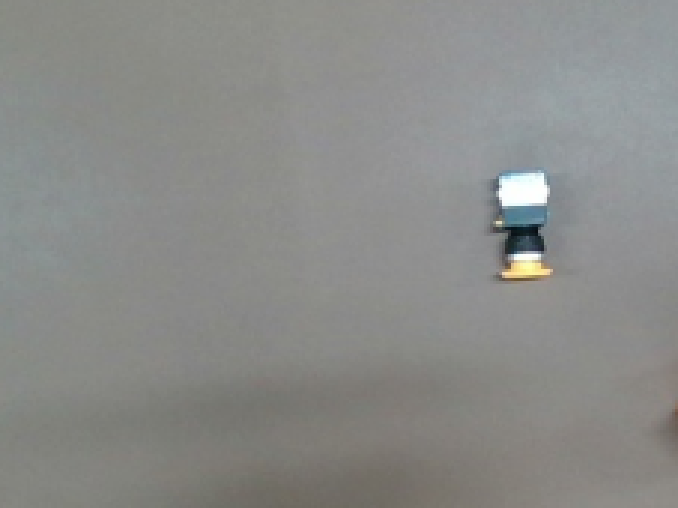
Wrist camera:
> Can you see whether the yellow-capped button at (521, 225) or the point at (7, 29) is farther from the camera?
the point at (7, 29)
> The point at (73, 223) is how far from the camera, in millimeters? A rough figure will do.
652 mm
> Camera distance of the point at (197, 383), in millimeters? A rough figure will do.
640 mm
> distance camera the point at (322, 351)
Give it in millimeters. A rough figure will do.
620 mm
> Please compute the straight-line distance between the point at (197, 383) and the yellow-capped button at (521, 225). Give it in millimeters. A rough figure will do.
284 mm
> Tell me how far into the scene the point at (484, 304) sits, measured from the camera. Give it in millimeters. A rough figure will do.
596 mm
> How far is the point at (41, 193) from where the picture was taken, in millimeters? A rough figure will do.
656 mm
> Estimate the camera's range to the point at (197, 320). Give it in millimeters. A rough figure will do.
638 mm
